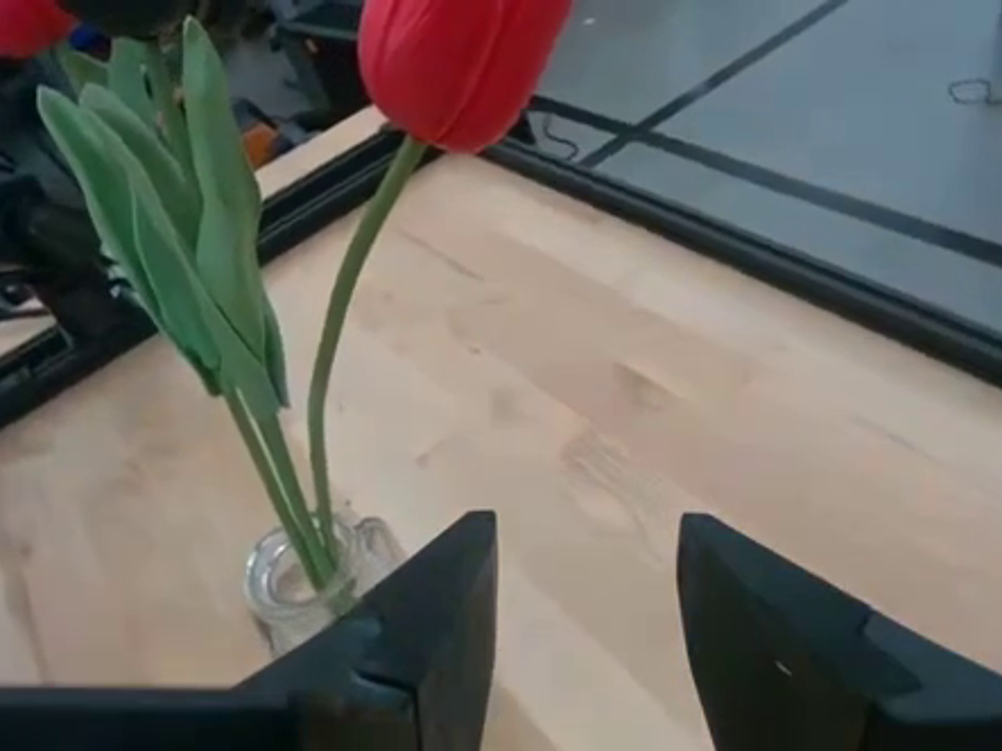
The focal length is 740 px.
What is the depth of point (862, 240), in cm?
176.4
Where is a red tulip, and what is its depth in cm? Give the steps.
Position in the image: (453, 53)
Edges: (363, 75), (539, 75)
Span in pixels = 539 − 363 = 176 px
True span ≈ 3.2 cm
Distance from the camera = focal length × true span / span in pixels = 740 × 3.2 / 176 = 13.5 cm
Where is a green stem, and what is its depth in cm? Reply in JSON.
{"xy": [322, 383], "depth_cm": 21.6}
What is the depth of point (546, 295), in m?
0.53
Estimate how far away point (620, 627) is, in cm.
35.2
